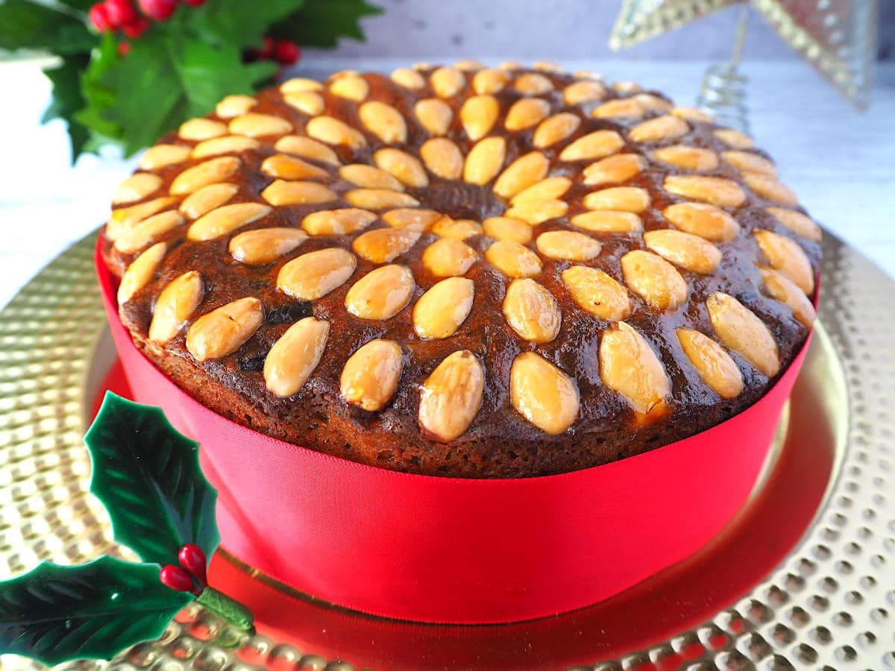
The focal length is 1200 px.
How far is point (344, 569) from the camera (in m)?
0.269
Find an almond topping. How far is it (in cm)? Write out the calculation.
Pixel: (635, 372)
Opposite edges: (609, 326), (659, 417)
Size in pixels = √((659 − 609)² + (417 − 326)²) = 104 px
Physical size ≈ 2.2 cm
Depth = focal length × physical size ÷ size in pixels = 1200 × 2.2 ÷ 104 = 25.4 cm
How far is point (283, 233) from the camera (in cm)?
27.6
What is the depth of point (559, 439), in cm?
24.5
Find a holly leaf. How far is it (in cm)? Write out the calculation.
Pixel: (151, 482)
Opposite edges: (106, 394), (207, 556)
Size in pixels = √((207 − 106)² + (556 − 394)²) = 191 px
Physical size ≈ 4.0 cm
Depth = focal length × physical size ÷ size in pixels = 1200 × 4.0 ÷ 191 = 25.1 cm
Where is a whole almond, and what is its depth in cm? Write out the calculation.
Pixel: (452, 395)
Opposite edges: (435, 438), (469, 350)
Size in pixels = √((469 − 435)² + (438 − 350)²) = 94 px
Physical size ≈ 1.9 cm
Depth = focal length × physical size ÷ size in pixels = 1200 × 1.9 ÷ 94 = 24.3 cm
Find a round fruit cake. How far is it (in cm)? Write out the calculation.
Pixel: (466, 265)
Opposite edges: (107, 255), (810, 282)
Size in pixels = √((810 − 107)² + (282 − 255)²) = 704 px
Physical size ≈ 16.0 cm
Depth = focal length × physical size ÷ size in pixels = 1200 × 16.0 ÷ 704 = 27.3 cm
